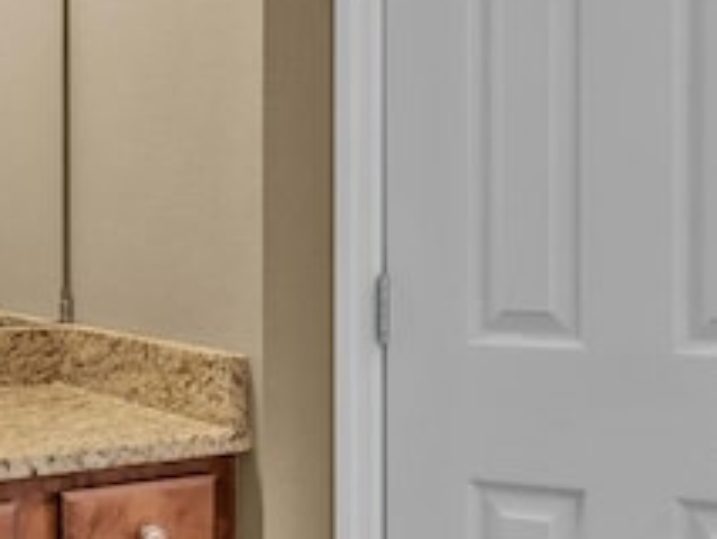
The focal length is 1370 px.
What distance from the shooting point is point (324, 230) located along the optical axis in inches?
80.9

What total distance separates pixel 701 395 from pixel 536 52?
50 cm

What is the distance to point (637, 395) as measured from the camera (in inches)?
74.9

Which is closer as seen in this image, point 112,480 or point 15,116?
point 112,480

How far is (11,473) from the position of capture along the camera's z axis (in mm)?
1822

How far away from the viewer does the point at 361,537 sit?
2.07 metres

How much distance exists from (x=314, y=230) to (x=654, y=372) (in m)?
0.51

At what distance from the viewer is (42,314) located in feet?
7.99

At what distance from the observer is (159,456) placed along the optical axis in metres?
1.99

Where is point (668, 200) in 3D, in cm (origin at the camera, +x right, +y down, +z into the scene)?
(40, -9, 188)

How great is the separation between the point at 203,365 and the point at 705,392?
72cm

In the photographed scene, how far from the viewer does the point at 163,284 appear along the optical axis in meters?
2.23

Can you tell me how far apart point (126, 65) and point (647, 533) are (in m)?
1.09

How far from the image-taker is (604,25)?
190 cm

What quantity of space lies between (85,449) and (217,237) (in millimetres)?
405

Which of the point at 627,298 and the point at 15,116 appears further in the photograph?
the point at 15,116

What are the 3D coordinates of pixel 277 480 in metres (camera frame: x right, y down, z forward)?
(-0.12, 0.32, 2.09)

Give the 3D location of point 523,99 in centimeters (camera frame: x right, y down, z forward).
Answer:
(22, -24, 196)

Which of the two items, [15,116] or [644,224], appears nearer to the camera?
[644,224]

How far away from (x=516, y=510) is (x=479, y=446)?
10cm

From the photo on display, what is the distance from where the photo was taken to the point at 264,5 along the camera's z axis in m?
2.02
